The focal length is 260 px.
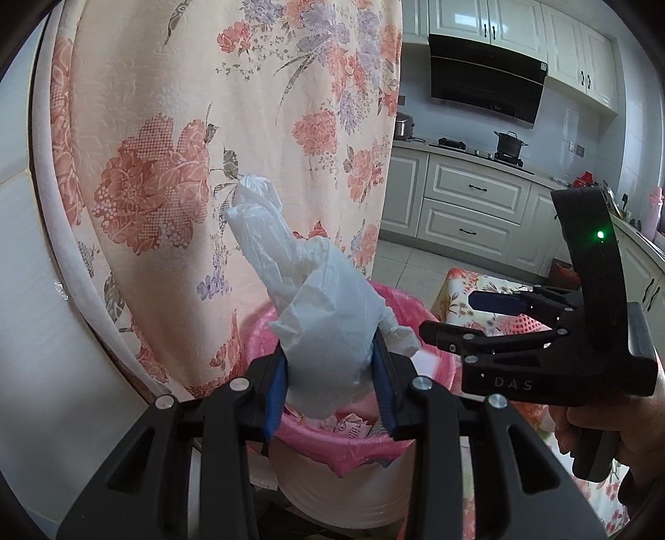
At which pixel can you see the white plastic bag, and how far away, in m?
(320,316), 0.103 m

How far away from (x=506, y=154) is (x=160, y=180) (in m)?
2.026

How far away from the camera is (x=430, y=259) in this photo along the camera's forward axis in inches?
70.05

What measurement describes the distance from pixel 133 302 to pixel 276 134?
0.748 feet

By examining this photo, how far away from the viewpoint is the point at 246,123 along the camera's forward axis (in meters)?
0.214

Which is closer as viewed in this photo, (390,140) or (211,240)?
(211,240)

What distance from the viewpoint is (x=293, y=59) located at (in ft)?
0.738

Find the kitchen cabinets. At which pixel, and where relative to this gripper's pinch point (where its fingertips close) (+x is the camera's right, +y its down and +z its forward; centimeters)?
(470, 200), offset (93.9, -53.0, 136.7)

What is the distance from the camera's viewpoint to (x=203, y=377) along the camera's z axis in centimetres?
20.2

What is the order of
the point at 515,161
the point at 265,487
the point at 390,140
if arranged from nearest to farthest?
the point at 265,487 < the point at 390,140 < the point at 515,161

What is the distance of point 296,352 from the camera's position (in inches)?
3.92

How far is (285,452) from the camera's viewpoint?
1.080 ft

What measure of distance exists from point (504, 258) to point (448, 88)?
4.515 feet

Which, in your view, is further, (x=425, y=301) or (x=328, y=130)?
(x=425, y=301)

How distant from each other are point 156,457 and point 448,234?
190.2cm

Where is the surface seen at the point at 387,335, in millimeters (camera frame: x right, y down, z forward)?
(28, 30, 123)

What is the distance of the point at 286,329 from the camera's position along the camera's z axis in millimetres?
102

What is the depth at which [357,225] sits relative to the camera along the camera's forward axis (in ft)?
1.865

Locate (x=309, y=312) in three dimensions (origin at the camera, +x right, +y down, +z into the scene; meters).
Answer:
(-0.009, 0.016, 0.105)
